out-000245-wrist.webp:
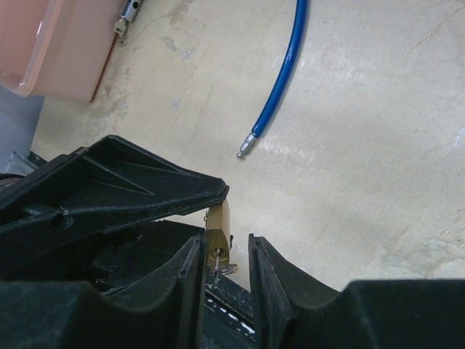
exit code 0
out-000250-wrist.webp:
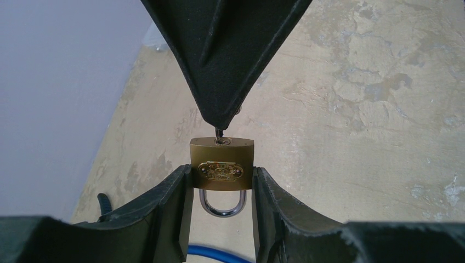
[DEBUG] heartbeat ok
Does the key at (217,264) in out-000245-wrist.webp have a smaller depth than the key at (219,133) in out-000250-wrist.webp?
No.
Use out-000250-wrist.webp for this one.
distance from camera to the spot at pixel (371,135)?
~0.26 meters.
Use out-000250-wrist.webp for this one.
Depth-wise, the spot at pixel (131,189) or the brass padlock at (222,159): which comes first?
The brass padlock at (222,159).
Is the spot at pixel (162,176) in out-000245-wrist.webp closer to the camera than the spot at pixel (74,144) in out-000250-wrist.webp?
Yes.
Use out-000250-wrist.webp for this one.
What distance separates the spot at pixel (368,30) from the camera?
~0.31 meters.
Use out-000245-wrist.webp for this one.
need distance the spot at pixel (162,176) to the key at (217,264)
~0.06 meters.
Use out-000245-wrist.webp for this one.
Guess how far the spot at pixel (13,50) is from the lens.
~0.41 meters.
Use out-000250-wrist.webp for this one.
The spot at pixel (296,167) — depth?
~0.29 meters.
